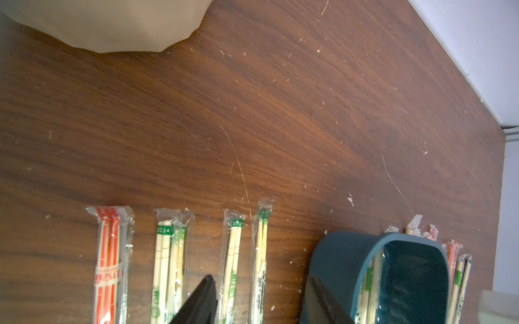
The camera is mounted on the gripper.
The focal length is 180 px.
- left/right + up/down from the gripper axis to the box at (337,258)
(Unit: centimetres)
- right 6.8cm / down 4.5cm
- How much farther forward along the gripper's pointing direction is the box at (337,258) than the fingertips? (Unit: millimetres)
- approximately 50mm
